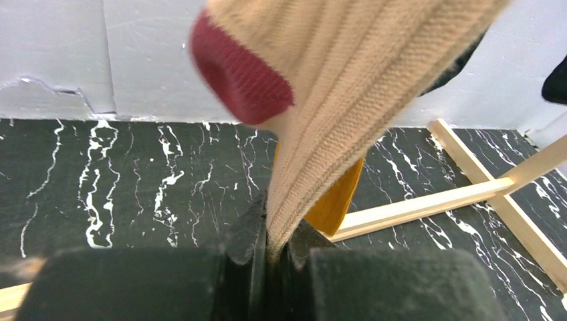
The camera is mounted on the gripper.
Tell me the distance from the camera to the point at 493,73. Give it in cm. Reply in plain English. Judging by eye, the point at 493,73 is 43.1 centimetres from the camera.
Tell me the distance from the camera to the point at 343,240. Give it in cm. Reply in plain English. Judging by eye, the point at 343,240 is 29.5 centimetres from the camera.
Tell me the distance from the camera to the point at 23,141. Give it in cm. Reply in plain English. Judging by eye, the point at 23,141 is 25.6 centimetres from the camera.
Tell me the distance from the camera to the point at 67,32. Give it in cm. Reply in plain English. Judging by eye, the point at 67,32 is 23.3 centimetres from the camera.
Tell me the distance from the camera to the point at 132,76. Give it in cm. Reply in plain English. Judging by eye, the point at 132,76 is 27.7 centimetres from the camera.
